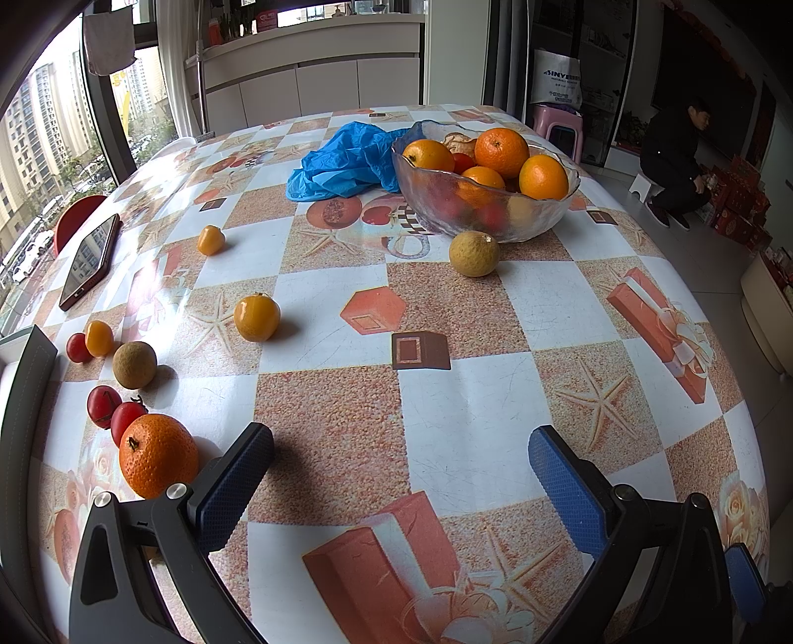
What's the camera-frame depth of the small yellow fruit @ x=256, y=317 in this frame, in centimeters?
Around 13.1 cm

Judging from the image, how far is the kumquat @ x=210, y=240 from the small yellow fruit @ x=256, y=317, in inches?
Around 4.1 in

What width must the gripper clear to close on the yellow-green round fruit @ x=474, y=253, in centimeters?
Around 2.8 cm

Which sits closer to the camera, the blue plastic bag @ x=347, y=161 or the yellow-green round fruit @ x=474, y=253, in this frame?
The yellow-green round fruit

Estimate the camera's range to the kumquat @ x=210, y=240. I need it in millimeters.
Around 180 mm

